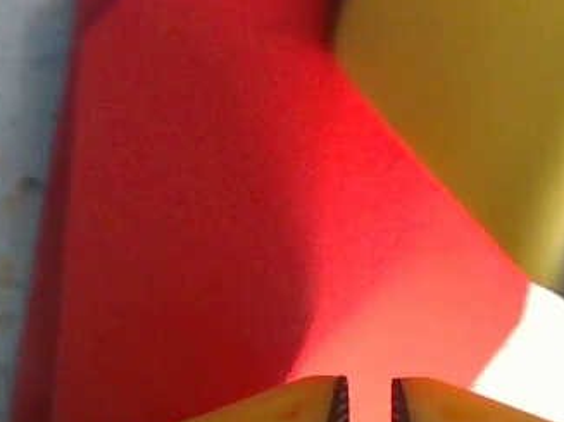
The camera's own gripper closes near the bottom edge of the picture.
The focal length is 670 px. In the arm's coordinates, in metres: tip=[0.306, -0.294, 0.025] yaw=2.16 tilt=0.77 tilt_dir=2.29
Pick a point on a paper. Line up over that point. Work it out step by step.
Paper: at (223, 198)
Spot straight below the gripper: (309, 364)
Gap right in the picture ≈ -0.012 m
Gap up in the picture ≈ 0.032 m
Picture right, in the arm's axes = (cos(yaw), sin(yaw)) = (cos(2.16), sin(2.16)) = (-0.556, 0.831)
Picture up, in the arm's axes = (-sin(yaw), cos(yaw)) = (-0.831, -0.556)
Move = gap right × picture right + gap up × picture up = -0.012 × (-0.556, 0.831) + 0.032 × (-0.831, -0.556) = (-0.020, -0.028) m
Goal = tip + move = (0.306, -0.294) + (-0.020, -0.028) = (0.286, -0.322) m
Distance to move = √((-0.020)² + (-0.028)²) = 0.034 m
Lined up to begin with (within 0.02 m)? 0.034 ≥ 0.02, so no
